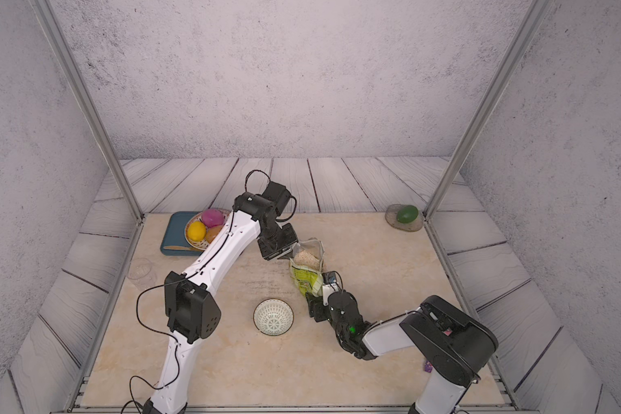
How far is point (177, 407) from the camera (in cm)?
64.3
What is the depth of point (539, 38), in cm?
75.7
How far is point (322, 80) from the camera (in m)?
0.885
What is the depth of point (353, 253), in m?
1.111
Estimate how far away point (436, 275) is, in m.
1.050
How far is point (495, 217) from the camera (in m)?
0.923
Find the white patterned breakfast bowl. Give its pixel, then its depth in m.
(272, 317), 0.940 m
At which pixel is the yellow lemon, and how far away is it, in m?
(196, 230), 1.112 m
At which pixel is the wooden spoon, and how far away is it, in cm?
(168, 247), 112.9 cm
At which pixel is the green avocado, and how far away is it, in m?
(407, 214), 1.181 m
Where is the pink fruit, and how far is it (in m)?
(212, 217), 1.131 m
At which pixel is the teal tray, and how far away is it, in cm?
(174, 234), 116.0 cm
